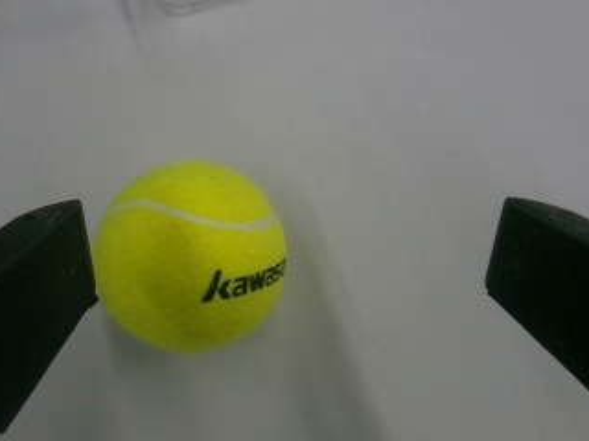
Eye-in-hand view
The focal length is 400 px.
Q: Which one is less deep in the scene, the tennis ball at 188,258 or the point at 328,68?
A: Pretty sure it's the tennis ball at 188,258.
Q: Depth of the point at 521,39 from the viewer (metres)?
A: Estimated at 0.245 metres.
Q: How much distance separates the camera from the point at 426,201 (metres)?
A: It's about 0.196 metres away.
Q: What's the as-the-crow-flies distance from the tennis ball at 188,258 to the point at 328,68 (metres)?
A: Just about 0.157 metres.
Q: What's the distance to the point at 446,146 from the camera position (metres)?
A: 0.210 metres or so.
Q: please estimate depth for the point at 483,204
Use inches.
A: About 7.8 inches.
